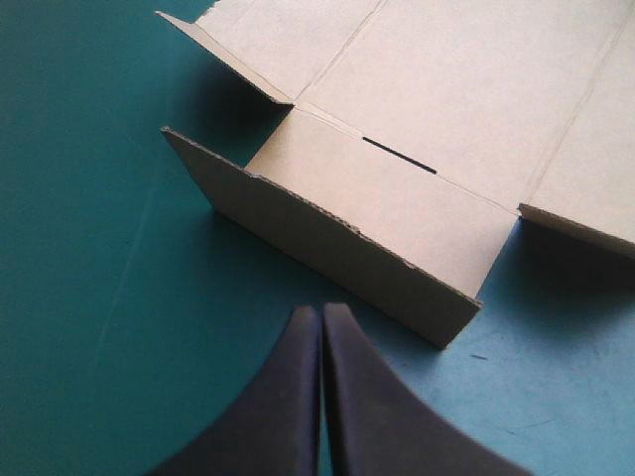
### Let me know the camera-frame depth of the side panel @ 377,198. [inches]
about 13.1 in

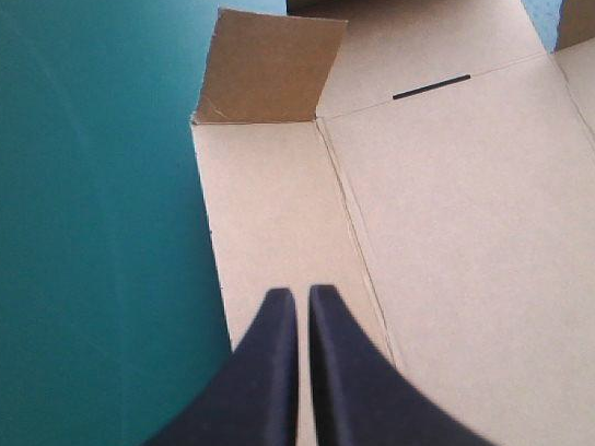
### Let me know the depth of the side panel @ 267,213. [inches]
about 14.8 in

